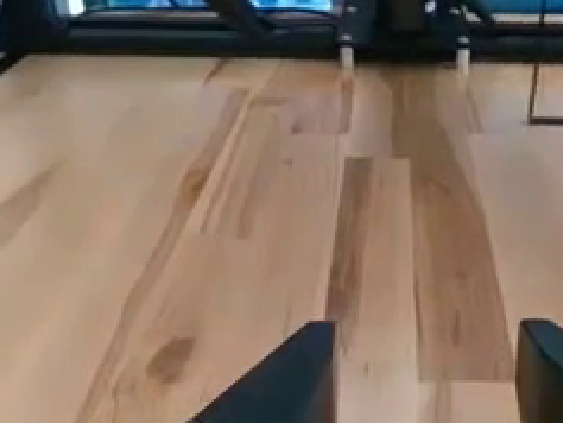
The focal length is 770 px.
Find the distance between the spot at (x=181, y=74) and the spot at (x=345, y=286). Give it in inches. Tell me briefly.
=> Roughly 14.5 inches.
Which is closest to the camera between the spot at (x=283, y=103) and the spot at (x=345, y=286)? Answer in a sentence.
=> The spot at (x=345, y=286) is closest.
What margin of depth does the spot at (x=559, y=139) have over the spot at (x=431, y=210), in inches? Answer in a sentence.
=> I'd say 3.5 inches.
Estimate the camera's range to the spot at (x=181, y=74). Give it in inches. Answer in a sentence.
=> I'd estimate 27.6 inches.
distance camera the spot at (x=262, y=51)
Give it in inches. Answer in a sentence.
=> Its depth is about 29.1 inches.
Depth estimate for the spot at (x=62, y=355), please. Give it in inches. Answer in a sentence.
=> It's 14.0 inches away.
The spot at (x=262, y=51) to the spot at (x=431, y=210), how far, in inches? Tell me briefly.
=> 13.2 inches or so.
